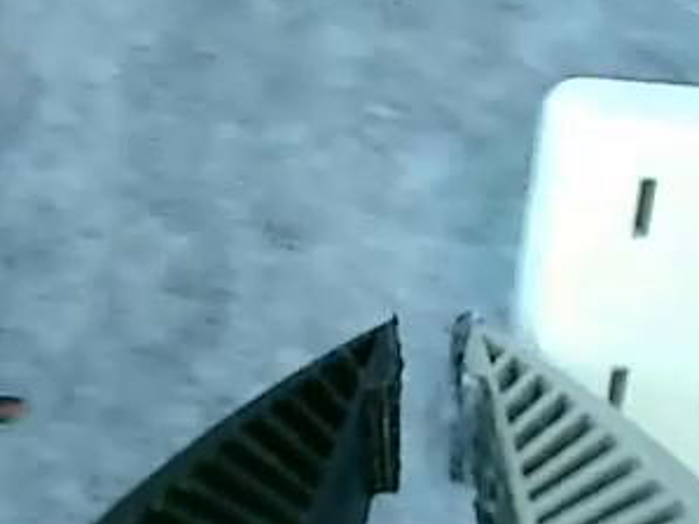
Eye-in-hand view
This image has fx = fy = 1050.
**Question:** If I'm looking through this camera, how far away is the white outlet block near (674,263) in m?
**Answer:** 0.112 meters.

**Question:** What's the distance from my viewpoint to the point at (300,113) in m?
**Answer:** 0.137 meters.

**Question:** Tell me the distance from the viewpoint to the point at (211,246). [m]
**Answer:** 0.146 meters.

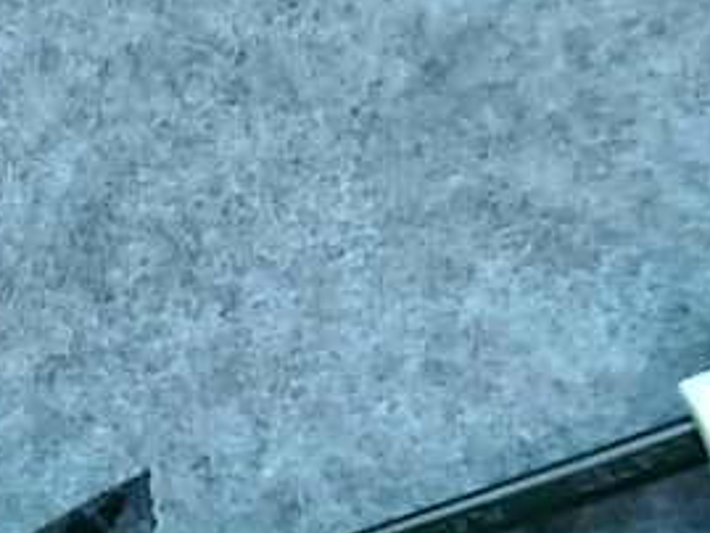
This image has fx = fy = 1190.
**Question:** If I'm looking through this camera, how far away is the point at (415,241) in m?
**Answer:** 0.134 meters.

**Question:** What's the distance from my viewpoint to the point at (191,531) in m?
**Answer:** 0.131 meters.

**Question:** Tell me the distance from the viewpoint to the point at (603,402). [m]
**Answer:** 0.131 meters.

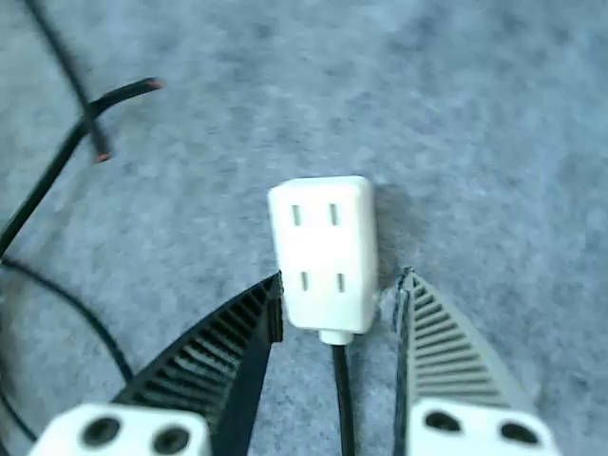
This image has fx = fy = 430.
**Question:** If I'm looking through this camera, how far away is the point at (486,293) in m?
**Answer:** 0.135 meters.

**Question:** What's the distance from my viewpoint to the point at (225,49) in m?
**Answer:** 0.144 meters.

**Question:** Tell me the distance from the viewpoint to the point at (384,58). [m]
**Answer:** 0.129 meters.

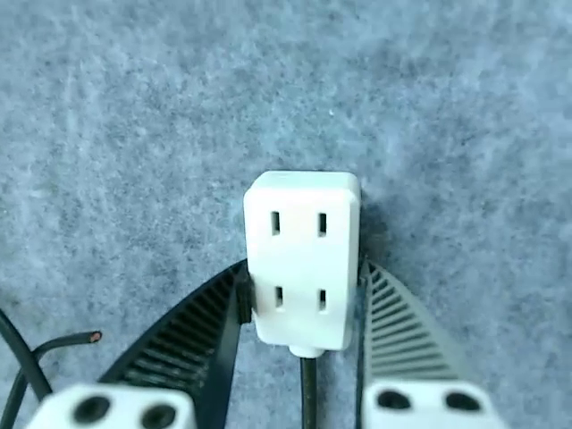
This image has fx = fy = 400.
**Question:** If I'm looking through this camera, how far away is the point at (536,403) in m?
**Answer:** 0.131 meters.

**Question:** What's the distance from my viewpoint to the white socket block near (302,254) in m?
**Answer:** 0.110 meters.

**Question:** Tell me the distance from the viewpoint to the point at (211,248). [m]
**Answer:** 0.129 meters.

